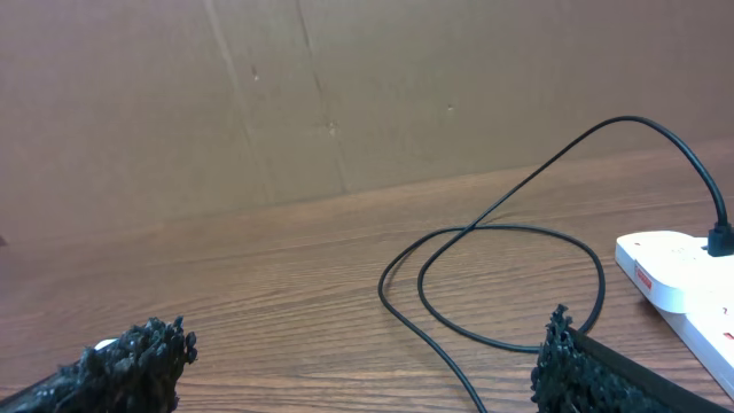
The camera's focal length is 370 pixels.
Q: In image terms, is the black plug left of the end effector?
A: Nope
Q: The black plug — how far ahead of the fingertips along the approach axis? Reply in plain English.
A: That'd be 5.9 in.
